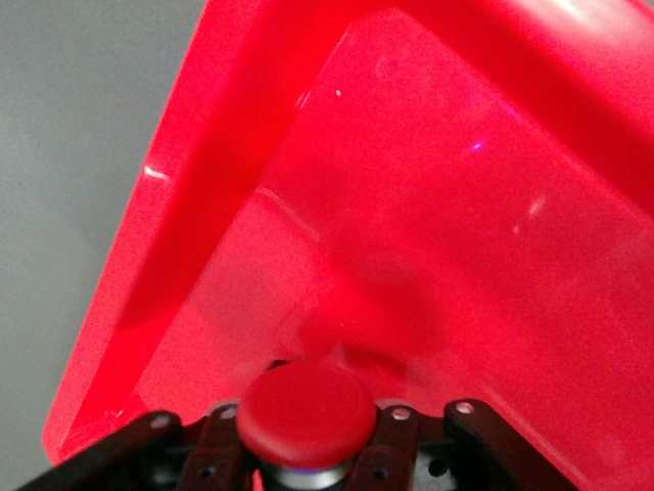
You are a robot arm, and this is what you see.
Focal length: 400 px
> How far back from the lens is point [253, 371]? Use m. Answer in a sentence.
Point [253, 371] is at a depth of 0.185 meters.
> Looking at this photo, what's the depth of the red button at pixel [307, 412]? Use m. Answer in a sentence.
From the lens, the red button at pixel [307, 412] is about 0.103 meters away.
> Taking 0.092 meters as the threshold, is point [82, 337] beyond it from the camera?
yep
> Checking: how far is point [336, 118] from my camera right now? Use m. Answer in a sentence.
The image puts point [336, 118] at a depth of 0.125 meters.
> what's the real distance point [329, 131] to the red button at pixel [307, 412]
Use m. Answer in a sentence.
The distance separating point [329, 131] and the red button at pixel [307, 412] is roughly 0.084 meters.
